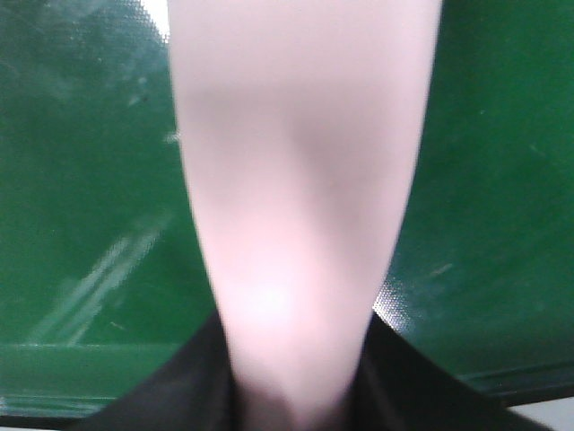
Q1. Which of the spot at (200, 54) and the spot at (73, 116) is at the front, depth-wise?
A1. the spot at (200, 54)

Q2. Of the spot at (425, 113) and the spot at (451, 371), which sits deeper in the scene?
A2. the spot at (451, 371)

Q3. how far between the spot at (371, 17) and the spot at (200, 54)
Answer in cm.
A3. 2.7 centimetres

